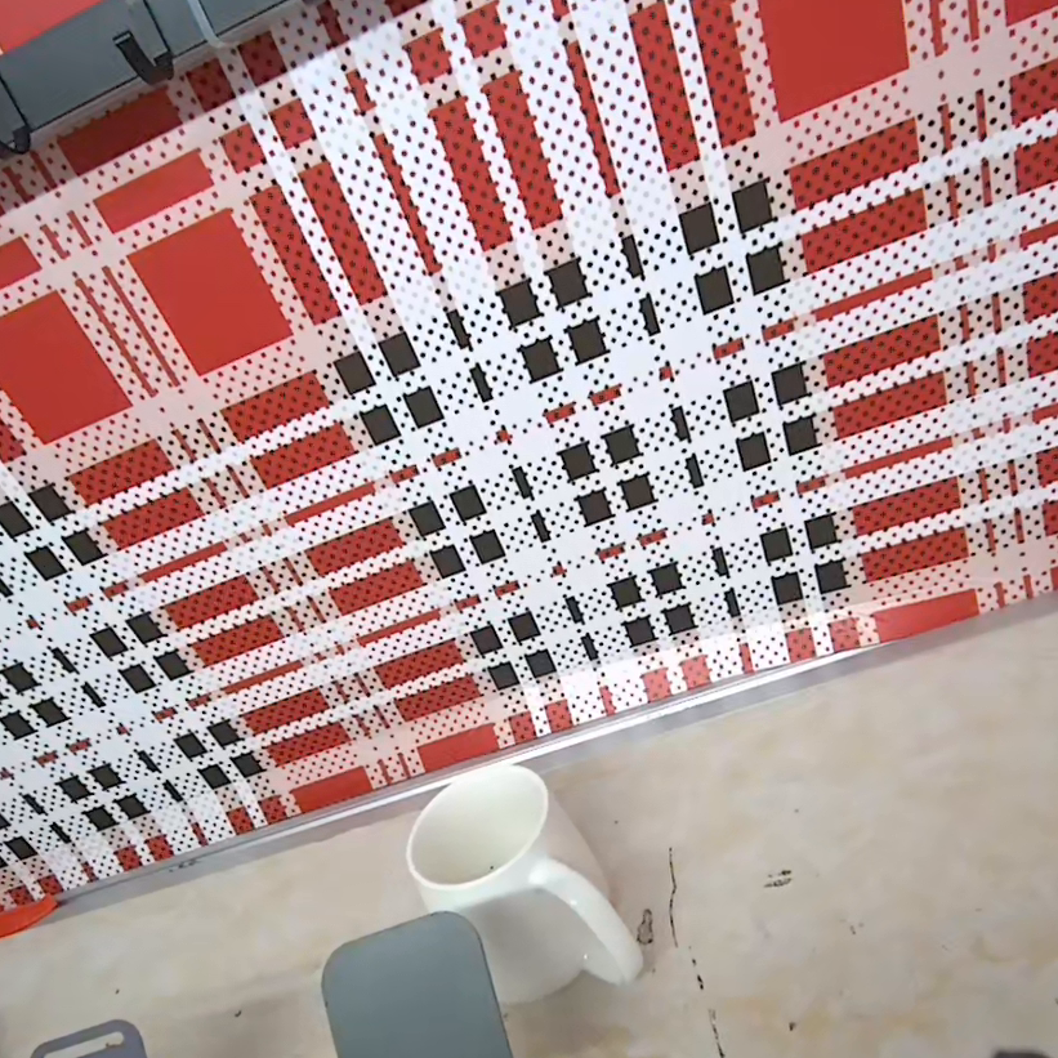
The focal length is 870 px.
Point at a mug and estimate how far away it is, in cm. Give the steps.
Pixel: (567, 933)
Opposite edges: (447, 785), (572, 979)
Apparent size = sqrt((572 - 447)^2 + (979 - 785)^2) = 231 px
True size: about 11.7 cm
Depth = focal length * true size / apparent size = 870 * 11.7 / 231 = 44.1 cm
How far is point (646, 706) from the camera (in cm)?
65.4
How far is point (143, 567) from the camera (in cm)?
60.0
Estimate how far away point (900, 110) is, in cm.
45.4
